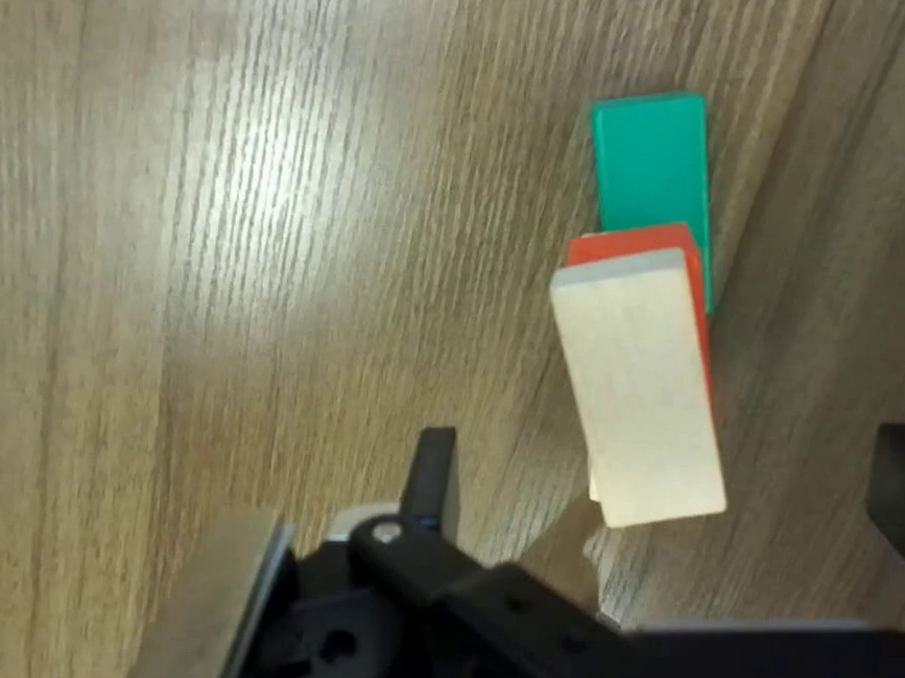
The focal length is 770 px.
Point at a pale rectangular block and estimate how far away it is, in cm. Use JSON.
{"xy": [623, 306], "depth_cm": 16.2}
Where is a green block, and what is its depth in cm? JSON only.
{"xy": [646, 126], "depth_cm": 20.5}
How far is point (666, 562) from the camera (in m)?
0.30
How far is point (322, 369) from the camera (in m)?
0.27
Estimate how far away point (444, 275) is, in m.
0.26
